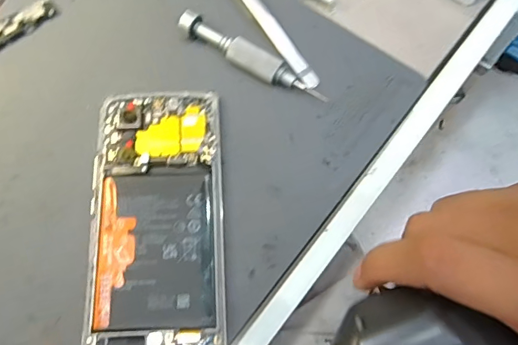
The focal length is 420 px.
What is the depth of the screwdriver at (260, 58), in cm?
26.4
